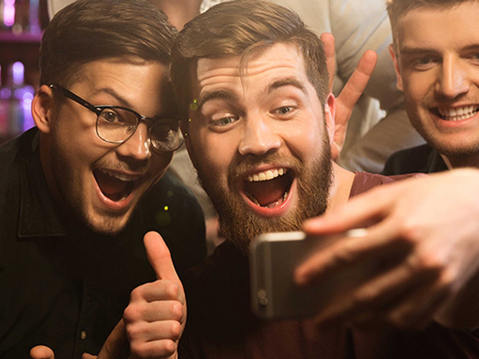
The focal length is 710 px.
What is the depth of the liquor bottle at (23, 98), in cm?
281.6
